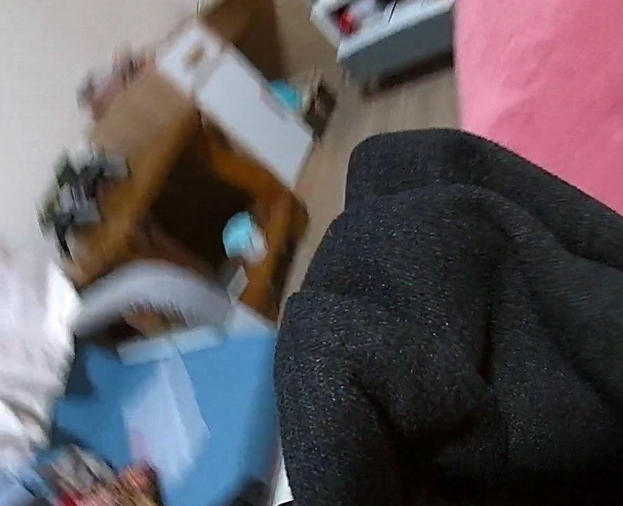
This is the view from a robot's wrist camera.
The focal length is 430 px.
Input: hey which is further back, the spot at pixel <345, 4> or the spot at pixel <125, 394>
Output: spot at pixel <345, 4>
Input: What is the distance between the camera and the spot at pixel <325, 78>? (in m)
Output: 2.06
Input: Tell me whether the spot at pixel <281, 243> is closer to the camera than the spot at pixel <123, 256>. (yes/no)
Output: no
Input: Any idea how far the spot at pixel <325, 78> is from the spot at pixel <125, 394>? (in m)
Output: 1.74
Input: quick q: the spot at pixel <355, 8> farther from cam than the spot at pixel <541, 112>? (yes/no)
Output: yes
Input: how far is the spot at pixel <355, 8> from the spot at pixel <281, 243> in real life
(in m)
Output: 1.00
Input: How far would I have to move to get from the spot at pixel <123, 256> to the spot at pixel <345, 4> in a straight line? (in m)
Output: 1.26
